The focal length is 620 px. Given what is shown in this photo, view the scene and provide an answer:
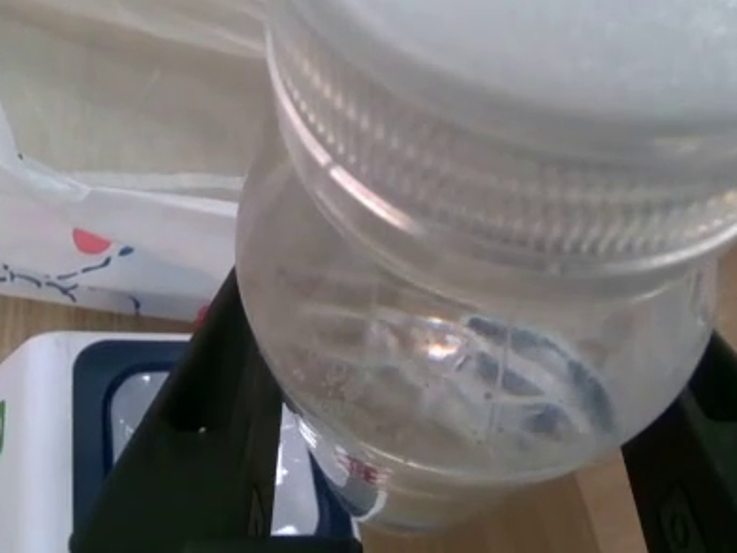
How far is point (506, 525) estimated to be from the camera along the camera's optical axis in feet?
1.203

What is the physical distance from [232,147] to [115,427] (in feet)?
0.702

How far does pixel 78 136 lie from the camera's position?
30.9 cm

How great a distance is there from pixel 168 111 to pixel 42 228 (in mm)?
160

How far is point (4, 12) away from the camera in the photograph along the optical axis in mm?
304

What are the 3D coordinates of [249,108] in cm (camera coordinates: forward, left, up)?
(38.0, 7.3, 10.4)

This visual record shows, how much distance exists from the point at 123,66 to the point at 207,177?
0.073 metres

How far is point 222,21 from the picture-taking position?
0.336m

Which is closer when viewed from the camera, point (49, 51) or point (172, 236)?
point (172, 236)

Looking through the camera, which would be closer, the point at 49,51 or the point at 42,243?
the point at 42,243

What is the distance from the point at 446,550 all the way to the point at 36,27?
0.342 meters

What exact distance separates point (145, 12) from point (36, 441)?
0.234m

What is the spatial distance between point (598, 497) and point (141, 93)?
0.389 m

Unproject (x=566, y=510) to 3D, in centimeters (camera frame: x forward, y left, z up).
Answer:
(41.0, -13.3, -15.7)

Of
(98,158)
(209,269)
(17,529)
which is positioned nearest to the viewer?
(17,529)

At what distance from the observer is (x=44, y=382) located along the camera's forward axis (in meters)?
0.187

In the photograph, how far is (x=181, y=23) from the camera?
33.0 cm

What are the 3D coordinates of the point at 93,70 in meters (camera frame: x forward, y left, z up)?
(0.325, 0.144, 0.108)

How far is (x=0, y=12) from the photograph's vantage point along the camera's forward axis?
304 millimetres

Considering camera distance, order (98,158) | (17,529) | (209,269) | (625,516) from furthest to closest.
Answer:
1. (625,516)
2. (98,158)
3. (209,269)
4. (17,529)

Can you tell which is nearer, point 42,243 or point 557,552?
point 42,243

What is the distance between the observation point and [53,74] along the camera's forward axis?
313 millimetres

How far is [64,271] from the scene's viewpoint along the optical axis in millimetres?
230
